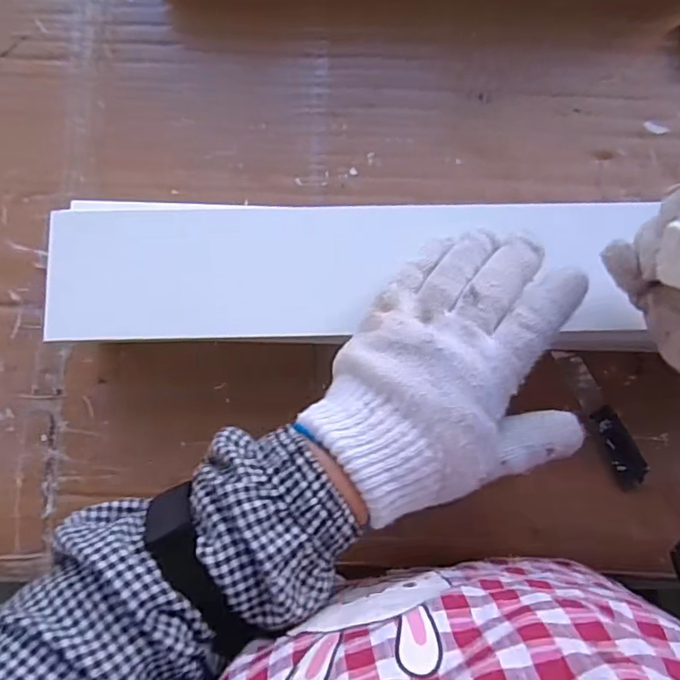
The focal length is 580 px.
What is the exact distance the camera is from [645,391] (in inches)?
16.20

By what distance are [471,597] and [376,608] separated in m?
0.041

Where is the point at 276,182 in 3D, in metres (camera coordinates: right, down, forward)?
(-0.047, -0.119, 0.443)

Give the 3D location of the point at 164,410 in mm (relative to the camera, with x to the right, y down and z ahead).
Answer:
(-124, 50, 419)

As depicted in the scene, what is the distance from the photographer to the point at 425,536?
0.403m

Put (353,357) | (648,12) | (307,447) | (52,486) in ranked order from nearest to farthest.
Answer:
(307,447) → (353,357) → (52,486) → (648,12)

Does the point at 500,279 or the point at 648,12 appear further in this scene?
the point at 648,12

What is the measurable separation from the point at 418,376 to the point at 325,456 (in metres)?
0.057

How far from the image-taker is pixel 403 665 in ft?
0.657

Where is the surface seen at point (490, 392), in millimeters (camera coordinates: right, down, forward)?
(73, 26, 278)

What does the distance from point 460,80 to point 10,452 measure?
0.432 metres

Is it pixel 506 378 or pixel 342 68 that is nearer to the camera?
pixel 506 378

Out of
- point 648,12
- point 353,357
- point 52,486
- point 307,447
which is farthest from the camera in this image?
point 648,12

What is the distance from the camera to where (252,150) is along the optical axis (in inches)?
17.56

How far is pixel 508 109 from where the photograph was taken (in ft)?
1.463

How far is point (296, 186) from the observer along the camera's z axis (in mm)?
441

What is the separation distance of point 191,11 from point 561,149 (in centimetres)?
32.0

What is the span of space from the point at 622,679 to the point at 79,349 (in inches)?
15.15

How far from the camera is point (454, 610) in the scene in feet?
0.732

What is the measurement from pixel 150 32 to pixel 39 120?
0.111m

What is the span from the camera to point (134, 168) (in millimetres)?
447

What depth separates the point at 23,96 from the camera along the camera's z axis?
1.507 ft
